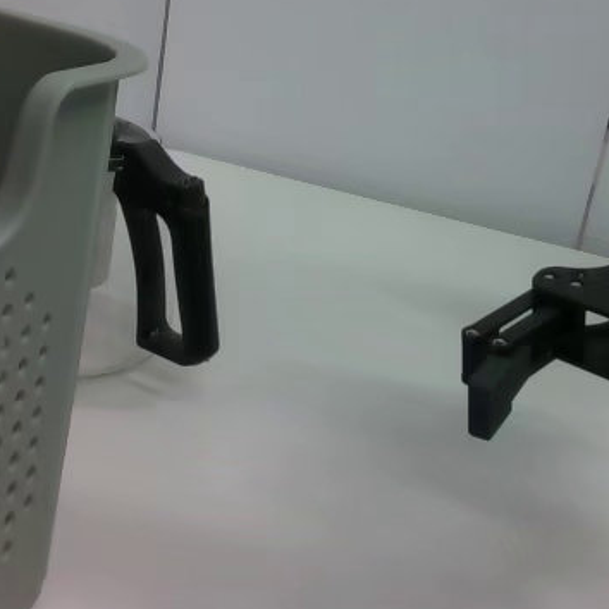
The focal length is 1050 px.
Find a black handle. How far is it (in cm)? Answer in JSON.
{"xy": [153, 190], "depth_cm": 48.5}
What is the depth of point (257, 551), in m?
0.41
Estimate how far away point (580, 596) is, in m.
0.42
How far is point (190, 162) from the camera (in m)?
0.92
